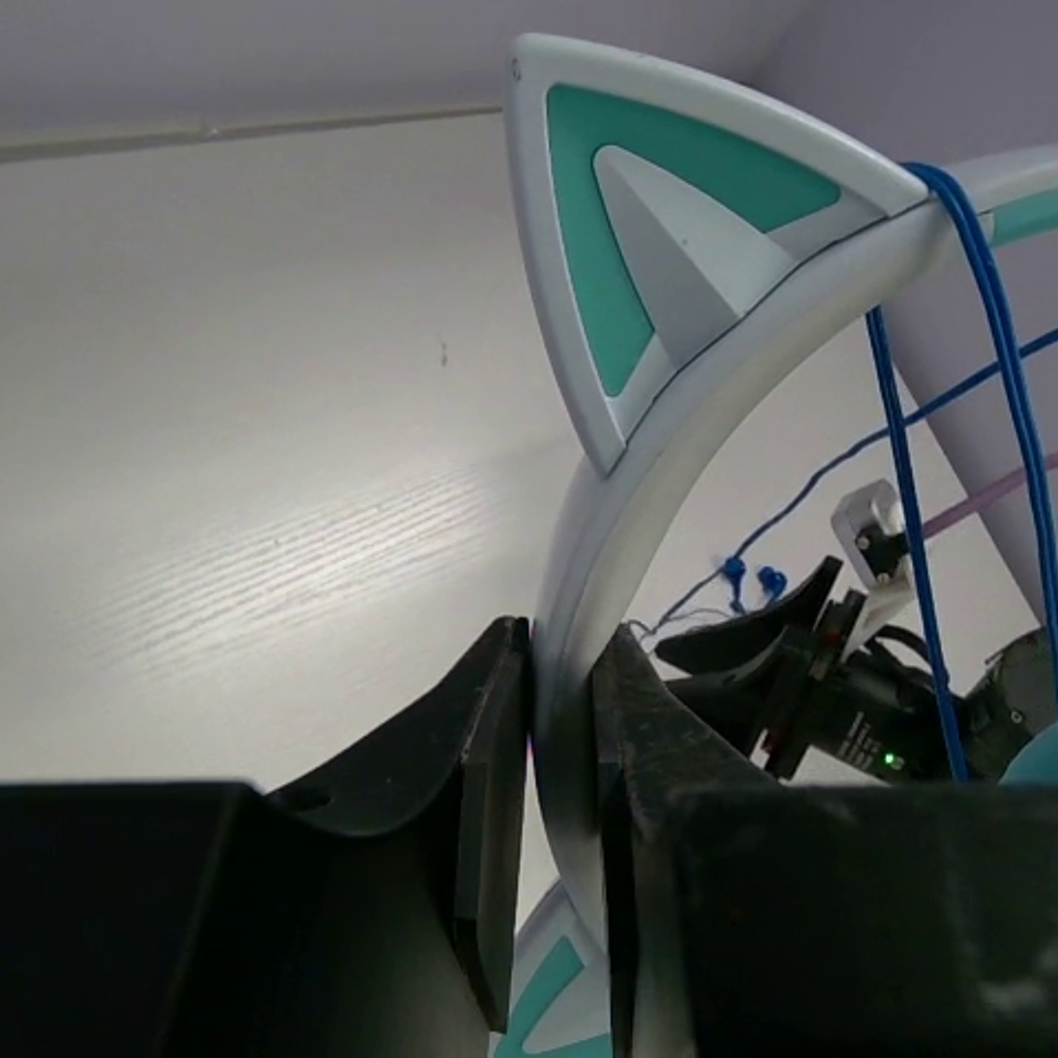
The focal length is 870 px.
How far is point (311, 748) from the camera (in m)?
0.489
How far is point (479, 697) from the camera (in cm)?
10.5
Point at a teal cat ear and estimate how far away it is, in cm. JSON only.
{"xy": [673, 188], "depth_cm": 10.4}
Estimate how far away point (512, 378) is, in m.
0.635
